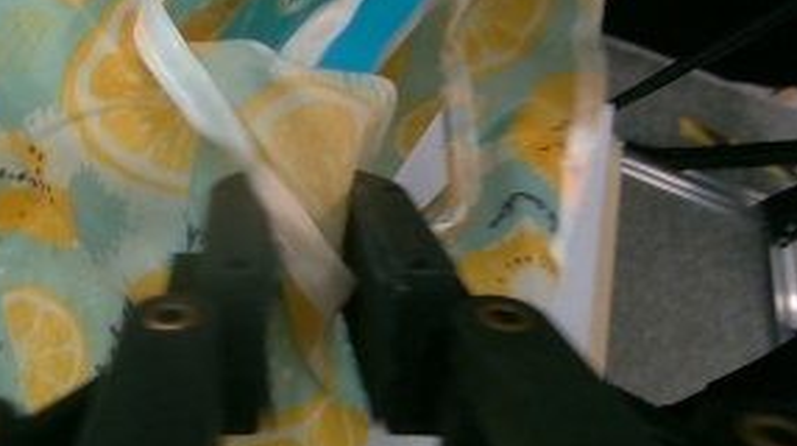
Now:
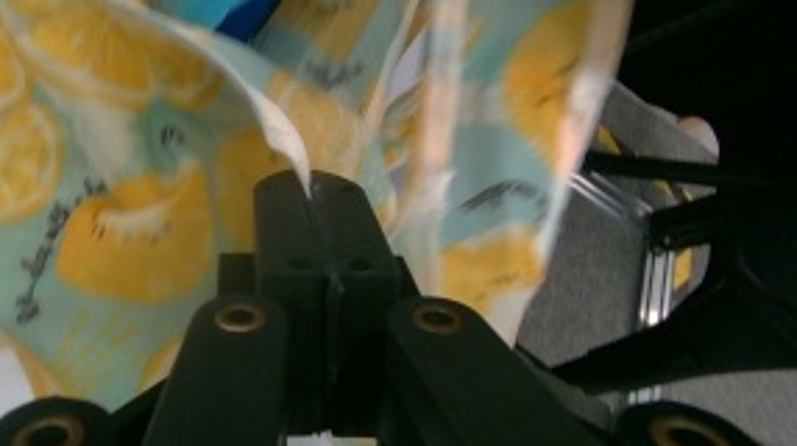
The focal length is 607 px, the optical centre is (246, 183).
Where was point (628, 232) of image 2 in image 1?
[742, 227]
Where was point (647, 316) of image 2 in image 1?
[788, 315]
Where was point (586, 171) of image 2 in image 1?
[675, 169]
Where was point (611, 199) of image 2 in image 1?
[713, 194]
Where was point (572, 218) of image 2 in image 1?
[672, 222]
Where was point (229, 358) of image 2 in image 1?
on the gripper
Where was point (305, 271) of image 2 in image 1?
on the gripper
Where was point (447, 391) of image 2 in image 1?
on the gripper
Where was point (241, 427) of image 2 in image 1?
on the gripper
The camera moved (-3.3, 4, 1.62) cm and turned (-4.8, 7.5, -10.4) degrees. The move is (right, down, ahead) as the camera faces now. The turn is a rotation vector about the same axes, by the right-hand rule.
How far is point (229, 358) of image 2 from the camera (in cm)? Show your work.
Same point in image 1: it moves with the camera, so can't triangulate
Estimated depth: about 6.5 cm
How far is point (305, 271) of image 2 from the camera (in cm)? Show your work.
Same point in image 1: it moves with the camera, so can't triangulate
Estimated depth: about 8.0 cm
